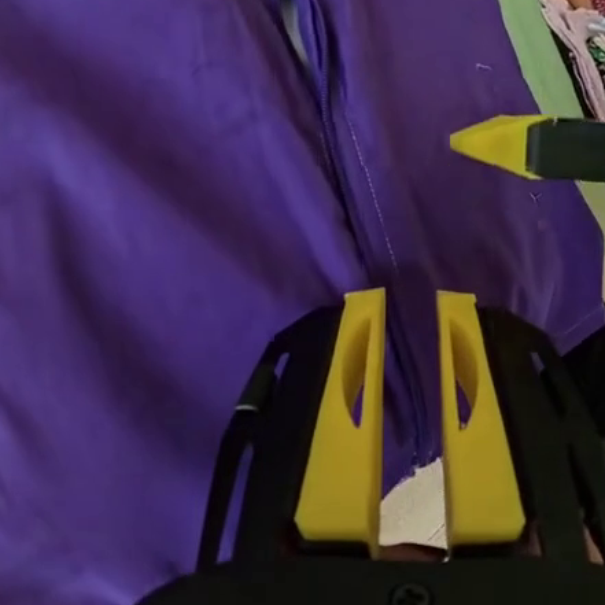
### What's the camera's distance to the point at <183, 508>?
186 millimeters or so.

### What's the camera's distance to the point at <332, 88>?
271 millimeters or so.

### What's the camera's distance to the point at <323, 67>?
263 millimeters or so.

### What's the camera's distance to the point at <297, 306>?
239 millimeters or so.

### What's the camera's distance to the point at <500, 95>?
411 millimeters or so.

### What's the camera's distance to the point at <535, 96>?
516 millimeters or so.

